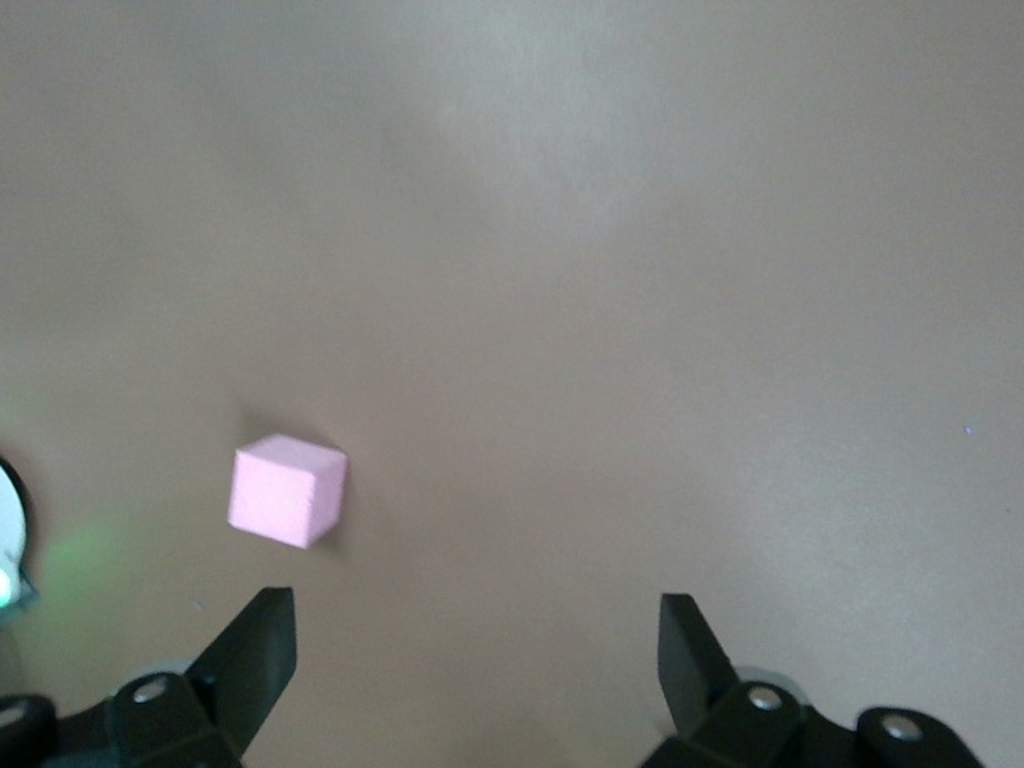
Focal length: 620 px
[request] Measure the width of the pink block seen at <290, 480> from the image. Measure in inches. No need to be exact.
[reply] around 3 in
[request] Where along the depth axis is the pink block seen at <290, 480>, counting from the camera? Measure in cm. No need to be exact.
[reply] around 45 cm
